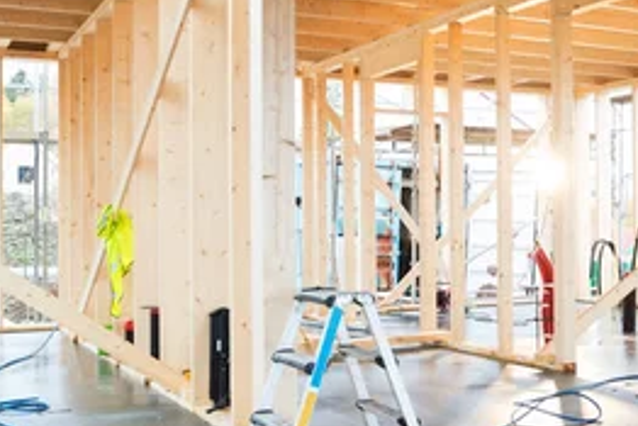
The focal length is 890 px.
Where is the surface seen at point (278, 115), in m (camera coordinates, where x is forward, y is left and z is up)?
(4.20, 0.18, 0.46)

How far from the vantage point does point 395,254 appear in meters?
12.0

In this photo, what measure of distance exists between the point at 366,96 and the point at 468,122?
23.8 ft

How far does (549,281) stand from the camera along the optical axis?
8.50 m

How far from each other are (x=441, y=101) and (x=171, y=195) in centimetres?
884

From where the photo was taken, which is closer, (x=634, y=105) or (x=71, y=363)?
(x=71, y=363)

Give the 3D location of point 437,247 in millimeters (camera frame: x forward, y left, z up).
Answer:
(8261, -1102, -317)

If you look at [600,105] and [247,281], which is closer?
[247,281]

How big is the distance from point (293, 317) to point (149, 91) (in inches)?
115

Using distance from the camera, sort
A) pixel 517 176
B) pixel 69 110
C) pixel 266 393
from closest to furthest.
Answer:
1. pixel 266 393
2. pixel 69 110
3. pixel 517 176

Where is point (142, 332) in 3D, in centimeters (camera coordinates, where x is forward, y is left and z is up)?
(653, 127, -86)

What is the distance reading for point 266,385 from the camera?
398cm

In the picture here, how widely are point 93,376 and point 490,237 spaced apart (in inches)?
524

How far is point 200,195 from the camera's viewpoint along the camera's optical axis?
17.4 feet

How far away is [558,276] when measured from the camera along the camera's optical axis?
6.47 m

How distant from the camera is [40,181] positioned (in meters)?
10.6

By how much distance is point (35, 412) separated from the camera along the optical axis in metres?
5.31

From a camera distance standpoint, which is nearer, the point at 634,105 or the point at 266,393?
the point at 266,393

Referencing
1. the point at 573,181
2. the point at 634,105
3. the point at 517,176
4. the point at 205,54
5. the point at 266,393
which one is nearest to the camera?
the point at 266,393

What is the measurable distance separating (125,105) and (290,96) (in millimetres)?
3431

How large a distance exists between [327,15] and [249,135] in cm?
392

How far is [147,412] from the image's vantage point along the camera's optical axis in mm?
5309

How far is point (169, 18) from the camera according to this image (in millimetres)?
6014
